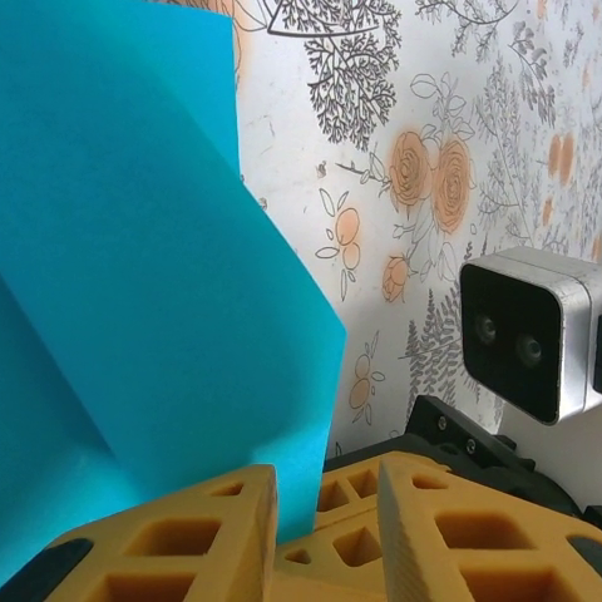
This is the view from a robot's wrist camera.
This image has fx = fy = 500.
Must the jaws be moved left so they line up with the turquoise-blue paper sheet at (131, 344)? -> yes
